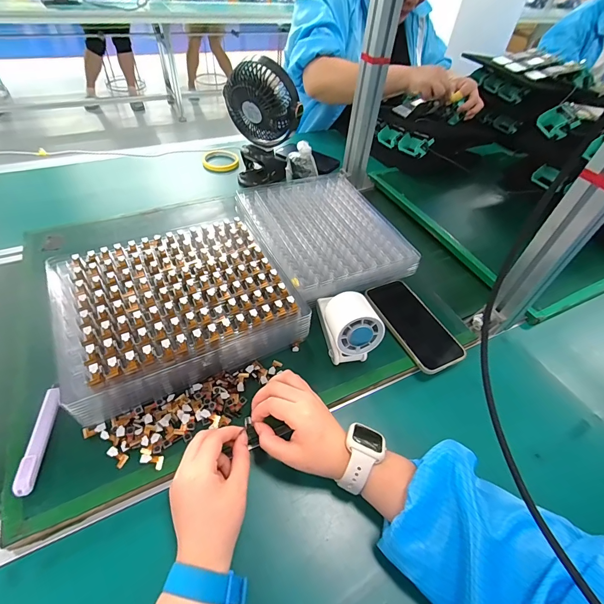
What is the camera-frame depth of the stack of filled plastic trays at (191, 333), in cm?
45.7
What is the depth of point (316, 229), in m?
0.588
